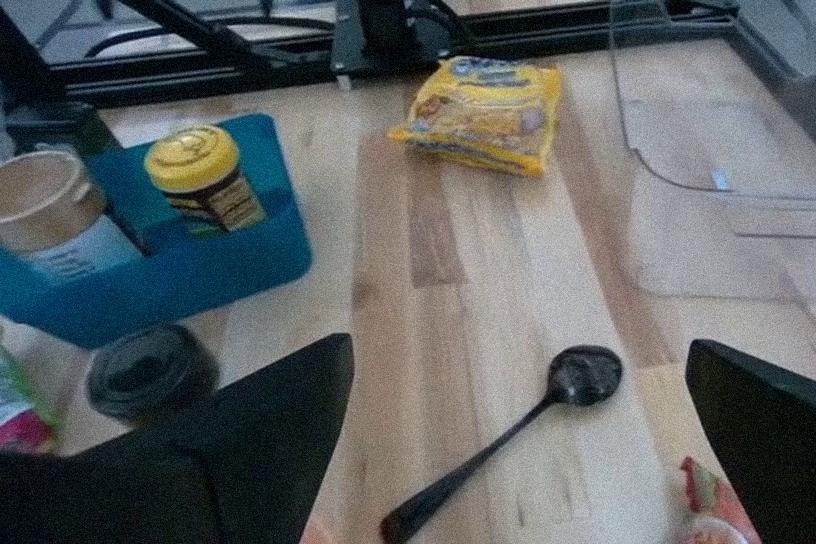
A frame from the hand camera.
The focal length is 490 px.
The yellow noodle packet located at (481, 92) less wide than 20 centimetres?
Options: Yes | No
Yes
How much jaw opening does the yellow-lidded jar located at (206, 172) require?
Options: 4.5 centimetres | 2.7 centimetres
4.5 centimetres
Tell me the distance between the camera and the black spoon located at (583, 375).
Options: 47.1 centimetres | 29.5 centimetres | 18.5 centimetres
29.5 centimetres
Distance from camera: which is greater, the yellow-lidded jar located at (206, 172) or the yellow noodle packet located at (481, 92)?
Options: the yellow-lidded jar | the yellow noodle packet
the yellow noodle packet
